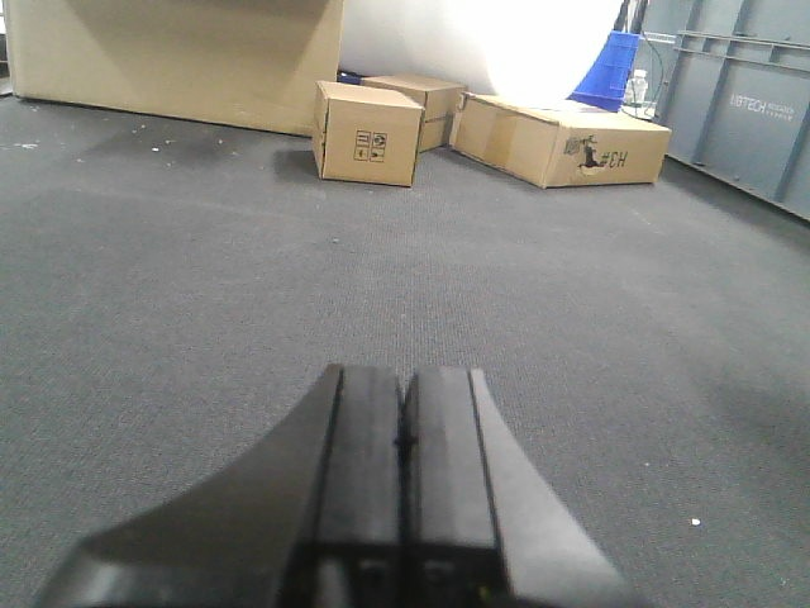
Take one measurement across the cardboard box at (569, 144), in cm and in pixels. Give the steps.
Actual size: about 32.7 cm
Opposite edges: (451, 136), (664, 152)
Size in pixels = sqrt((664 - 451)^2 + (152 - 136)^2) = 214 px
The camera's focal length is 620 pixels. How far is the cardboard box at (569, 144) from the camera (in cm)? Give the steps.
Depth = focal length * actual size / size in pixels = 620 * 32.7 / 214 = 94.7 cm
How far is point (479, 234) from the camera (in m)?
0.651
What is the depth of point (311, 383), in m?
0.365
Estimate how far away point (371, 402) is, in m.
0.109
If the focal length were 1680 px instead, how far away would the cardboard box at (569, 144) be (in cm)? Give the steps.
Depth = focal length * actual size / size in pixels = 1680 * 32.7 / 214 = 256.7 cm
